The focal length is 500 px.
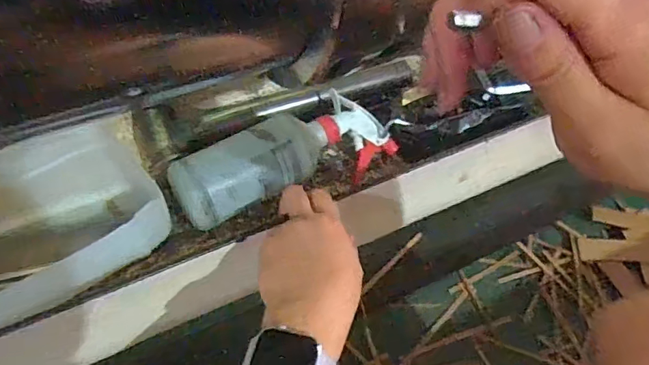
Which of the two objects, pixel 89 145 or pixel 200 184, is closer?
pixel 200 184

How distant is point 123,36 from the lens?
44.9cm

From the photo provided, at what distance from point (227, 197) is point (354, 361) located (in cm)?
47.2

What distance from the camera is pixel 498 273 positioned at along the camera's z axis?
893 mm

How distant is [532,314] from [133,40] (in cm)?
75.8

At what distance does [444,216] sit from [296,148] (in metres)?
0.514

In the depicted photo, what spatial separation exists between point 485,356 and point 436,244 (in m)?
0.203

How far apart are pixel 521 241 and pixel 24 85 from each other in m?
0.816

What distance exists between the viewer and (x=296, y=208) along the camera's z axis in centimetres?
40.5

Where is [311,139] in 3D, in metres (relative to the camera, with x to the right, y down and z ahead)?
(-0.012, -0.042, 0.481)

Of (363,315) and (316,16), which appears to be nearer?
(316,16)

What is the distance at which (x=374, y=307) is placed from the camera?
847 millimetres

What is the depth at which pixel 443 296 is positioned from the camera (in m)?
0.872

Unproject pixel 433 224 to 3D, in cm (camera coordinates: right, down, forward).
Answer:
(19.9, 7.7, 90.5)

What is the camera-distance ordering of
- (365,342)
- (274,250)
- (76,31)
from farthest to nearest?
(365,342)
(76,31)
(274,250)

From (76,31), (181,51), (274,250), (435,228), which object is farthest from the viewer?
(435,228)

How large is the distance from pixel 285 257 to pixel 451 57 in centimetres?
21.9

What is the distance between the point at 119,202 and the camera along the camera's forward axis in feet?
1.618

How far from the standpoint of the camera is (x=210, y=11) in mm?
478

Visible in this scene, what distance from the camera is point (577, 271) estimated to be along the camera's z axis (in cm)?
88.7

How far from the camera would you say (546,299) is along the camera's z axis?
86.7 centimetres

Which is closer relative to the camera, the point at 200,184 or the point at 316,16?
the point at 200,184

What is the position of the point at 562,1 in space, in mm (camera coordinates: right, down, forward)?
(73, -55, 151)
